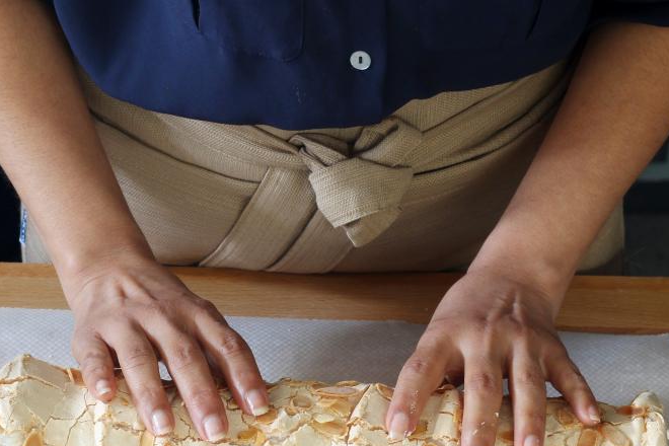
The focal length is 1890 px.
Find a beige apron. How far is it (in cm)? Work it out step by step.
Position in the image: (335, 186)
Endpoints: (27, 219), (616, 210)
Size in the image = sqrt((616 - 27)^2 + (219 - 210)^2) = 589 px
True size ≈ 36.9 cm
Distance from the camera = focal length * true size / size in the image = 1890 * 36.9 / 589 = 118.4 cm
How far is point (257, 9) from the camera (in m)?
1.044
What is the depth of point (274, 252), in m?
1.213
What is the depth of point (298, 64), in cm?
105.9
